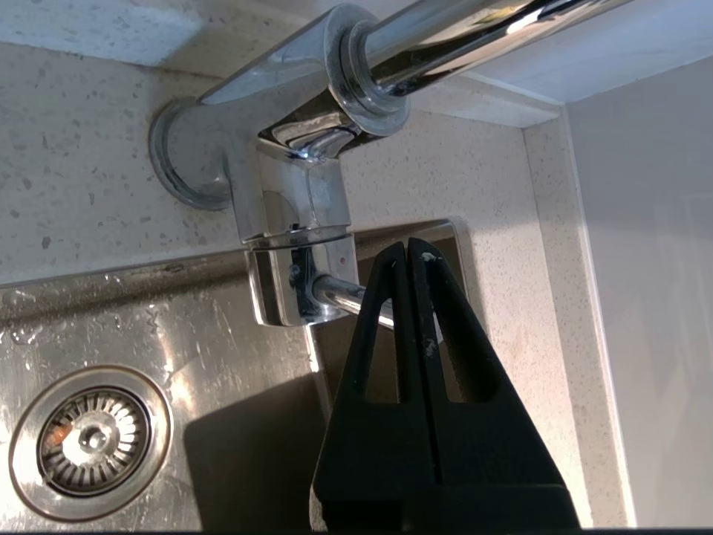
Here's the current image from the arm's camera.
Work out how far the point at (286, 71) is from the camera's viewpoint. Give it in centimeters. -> 17.5 cm
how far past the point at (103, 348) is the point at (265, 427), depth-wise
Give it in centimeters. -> 9.9 cm
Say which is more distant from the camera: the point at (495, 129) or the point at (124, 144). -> The point at (495, 129)
